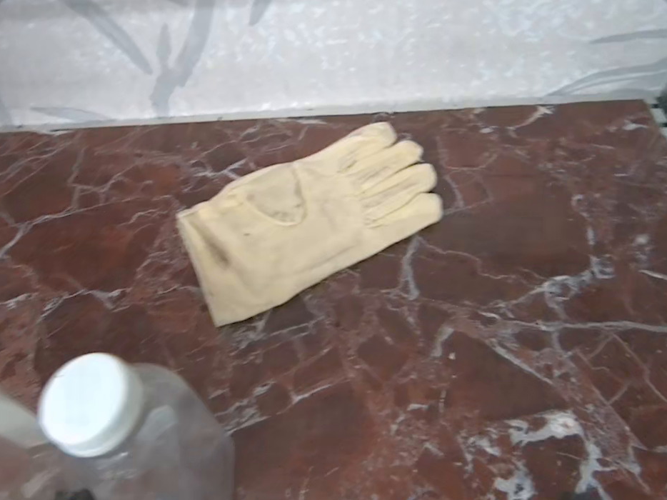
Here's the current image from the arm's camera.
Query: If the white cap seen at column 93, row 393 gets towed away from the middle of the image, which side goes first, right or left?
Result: Left
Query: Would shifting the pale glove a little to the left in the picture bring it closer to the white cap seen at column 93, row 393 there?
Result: Yes
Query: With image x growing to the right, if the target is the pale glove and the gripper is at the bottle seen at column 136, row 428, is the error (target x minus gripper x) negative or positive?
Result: Positive
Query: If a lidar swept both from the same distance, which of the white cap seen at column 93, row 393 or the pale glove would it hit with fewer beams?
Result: The white cap
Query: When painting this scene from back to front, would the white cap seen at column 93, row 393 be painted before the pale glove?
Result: No
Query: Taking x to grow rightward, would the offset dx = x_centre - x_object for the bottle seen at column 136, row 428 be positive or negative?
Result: Positive
